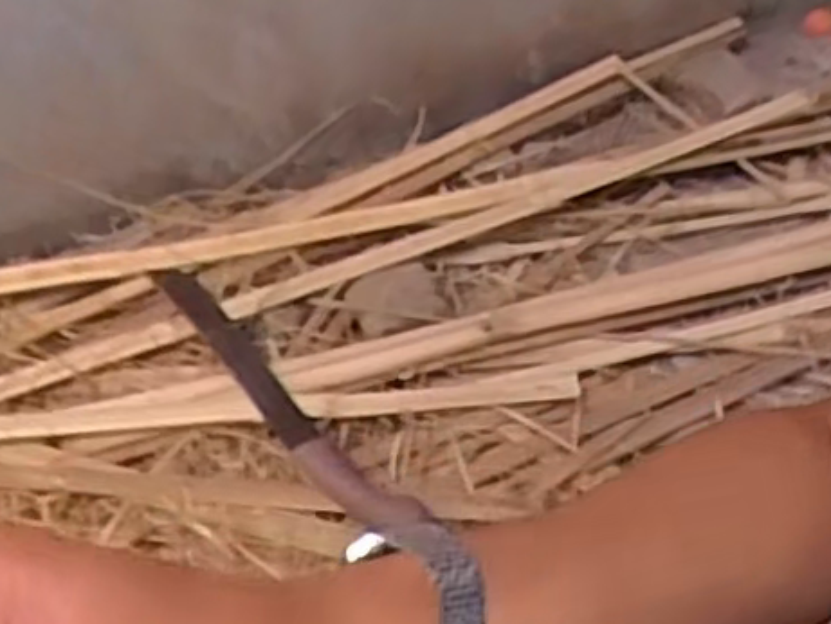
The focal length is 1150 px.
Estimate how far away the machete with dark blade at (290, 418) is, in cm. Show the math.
Edge pixels: (151, 277), (399, 526)
Real size ≈ 31.4 cm
Apparent size = √((399 − 151)² + (526 − 277)²) = 351 px
Depth = focal length × real size ÷ apparent size = 1150 × 31.4 ÷ 351 = 102.9 cm
